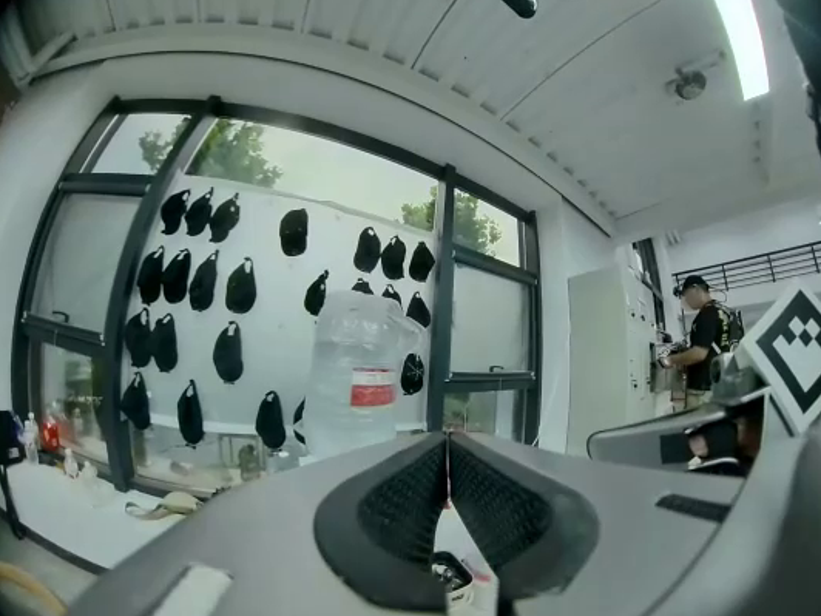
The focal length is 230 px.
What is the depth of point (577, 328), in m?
1.520
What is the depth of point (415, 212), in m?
1.450
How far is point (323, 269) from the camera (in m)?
1.107
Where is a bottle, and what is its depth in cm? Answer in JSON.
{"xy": [357, 382], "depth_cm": 55.7}
